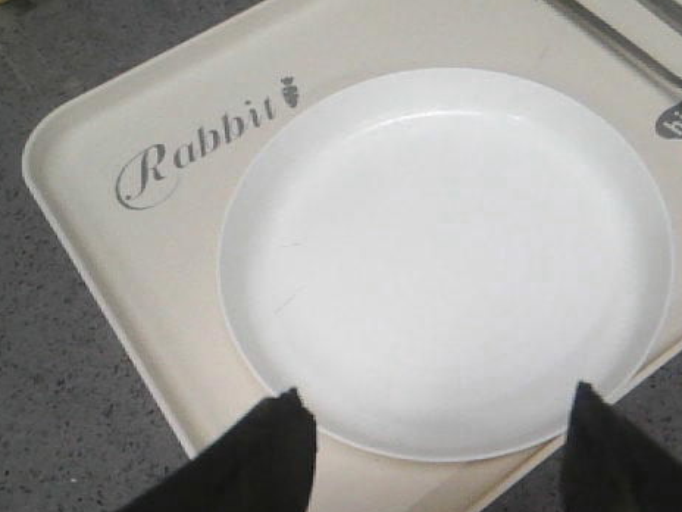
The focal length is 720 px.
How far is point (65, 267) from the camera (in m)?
0.32
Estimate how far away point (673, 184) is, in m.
0.32
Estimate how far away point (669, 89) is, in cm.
34.9
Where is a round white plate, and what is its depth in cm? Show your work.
Position in the image: (447, 240)
Edge pixels: (219, 264), (670, 264)
Apparent size = 670 − 219 = 451 px
Physical size ≈ 18.2 cm
Depth = focal length × physical size / apparent size = 720 × 18.2 / 451 = 29.1 cm
